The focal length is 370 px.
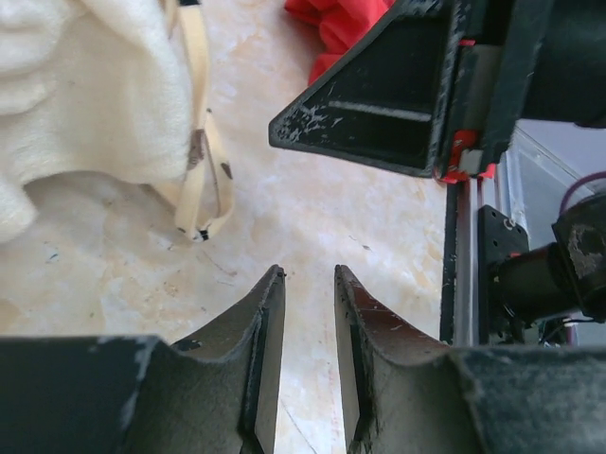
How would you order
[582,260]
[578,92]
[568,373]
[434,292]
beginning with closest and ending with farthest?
[568,373]
[578,92]
[582,260]
[434,292]

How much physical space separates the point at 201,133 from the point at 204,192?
0.282 ft

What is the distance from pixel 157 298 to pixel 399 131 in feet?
0.525

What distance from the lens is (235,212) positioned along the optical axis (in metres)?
0.262

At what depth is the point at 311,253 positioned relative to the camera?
11.04 inches

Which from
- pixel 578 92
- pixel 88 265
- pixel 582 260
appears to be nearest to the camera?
pixel 578 92

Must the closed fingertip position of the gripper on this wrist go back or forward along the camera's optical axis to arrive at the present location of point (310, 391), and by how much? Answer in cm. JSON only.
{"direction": "forward", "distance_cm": 8.4}

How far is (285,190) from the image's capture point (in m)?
0.293

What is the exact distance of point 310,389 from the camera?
0.766ft

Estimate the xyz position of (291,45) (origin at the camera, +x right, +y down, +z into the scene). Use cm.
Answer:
(-1.7, -18.7, 37.7)

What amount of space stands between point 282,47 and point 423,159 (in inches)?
10.92

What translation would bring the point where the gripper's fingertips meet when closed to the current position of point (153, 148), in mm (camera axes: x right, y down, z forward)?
(-68, -54, 11)

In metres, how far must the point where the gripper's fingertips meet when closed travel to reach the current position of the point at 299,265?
0.122

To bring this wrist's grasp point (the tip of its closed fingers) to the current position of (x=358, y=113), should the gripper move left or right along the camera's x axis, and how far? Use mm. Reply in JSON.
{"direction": "right", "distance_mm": 21}

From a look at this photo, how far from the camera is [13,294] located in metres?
0.181

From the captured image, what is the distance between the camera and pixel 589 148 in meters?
0.557

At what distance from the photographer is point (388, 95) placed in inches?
5.97

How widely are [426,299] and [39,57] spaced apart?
301mm

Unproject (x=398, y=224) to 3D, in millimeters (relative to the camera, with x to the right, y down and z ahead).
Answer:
(83, -3, 342)

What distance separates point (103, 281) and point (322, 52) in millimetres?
321

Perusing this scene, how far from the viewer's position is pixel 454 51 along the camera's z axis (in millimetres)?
128

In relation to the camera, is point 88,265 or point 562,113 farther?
point 88,265

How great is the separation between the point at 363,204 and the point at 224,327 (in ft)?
0.844

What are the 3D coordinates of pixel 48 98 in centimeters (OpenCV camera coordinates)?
(-11.1, -5.5, 15.7)

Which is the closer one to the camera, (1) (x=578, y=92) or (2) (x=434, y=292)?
(1) (x=578, y=92)

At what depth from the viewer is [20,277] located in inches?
7.28

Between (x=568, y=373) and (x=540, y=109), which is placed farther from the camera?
(x=540, y=109)
